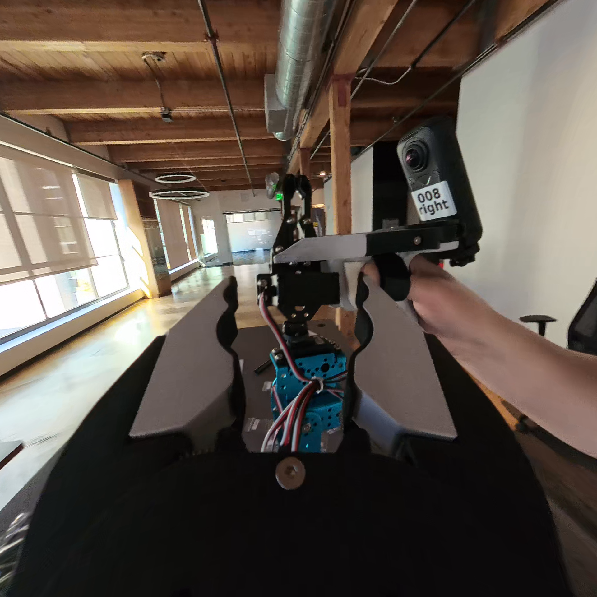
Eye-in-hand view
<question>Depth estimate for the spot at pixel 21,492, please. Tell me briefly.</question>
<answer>Around 0.46 m.</answer>
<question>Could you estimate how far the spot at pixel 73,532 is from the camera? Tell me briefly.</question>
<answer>About 0.05 m.</answer>
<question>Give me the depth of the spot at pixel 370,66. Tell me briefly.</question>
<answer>Depth: 2.49 m.</answer>
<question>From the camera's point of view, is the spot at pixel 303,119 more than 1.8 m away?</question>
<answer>Yes</answer>
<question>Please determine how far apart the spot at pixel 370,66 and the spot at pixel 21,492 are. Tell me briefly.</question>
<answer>Around 3.57 m, point to point.</answer>
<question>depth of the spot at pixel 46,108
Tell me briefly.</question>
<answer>Around 3.21 m.</answer>
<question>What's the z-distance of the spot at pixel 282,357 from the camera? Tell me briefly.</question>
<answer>Somewhere near 0.19 m.</answer>
